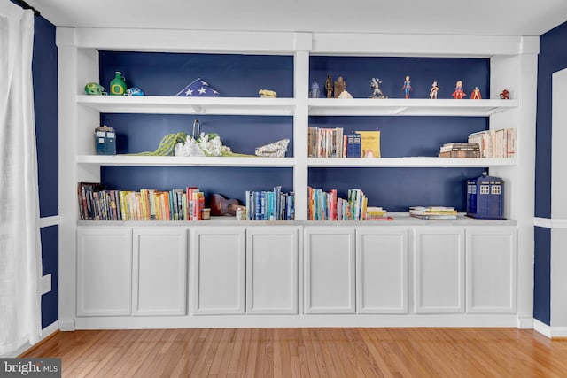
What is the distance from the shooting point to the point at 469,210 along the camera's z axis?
3.56 metres

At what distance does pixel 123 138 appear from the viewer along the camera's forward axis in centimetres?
358

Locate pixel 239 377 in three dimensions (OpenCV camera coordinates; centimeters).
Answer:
(-28, 119, 240)

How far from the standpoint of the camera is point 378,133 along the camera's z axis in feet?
11.8

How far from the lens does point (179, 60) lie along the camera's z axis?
359 centimetres

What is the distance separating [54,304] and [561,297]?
162 inches

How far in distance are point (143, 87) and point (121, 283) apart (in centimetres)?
179

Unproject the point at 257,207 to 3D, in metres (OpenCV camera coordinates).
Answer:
(-0.22, 0.16, 3.27)

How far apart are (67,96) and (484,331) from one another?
13.1 feet

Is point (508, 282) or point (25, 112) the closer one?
point (25, 112)

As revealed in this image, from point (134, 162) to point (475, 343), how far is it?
3095 mm

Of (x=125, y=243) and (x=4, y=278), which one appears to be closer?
(x=4, y=278)

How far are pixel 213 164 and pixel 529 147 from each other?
8.95 ft

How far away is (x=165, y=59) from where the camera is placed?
3.59 meters

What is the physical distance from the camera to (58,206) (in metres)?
3.19

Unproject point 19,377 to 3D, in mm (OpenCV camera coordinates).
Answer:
(-1557, 1111, 2250)

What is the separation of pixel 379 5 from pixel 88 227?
288 centimetres

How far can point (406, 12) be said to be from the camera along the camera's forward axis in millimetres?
2883

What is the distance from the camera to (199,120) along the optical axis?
3.61 metres

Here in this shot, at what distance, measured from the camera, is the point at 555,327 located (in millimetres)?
3076
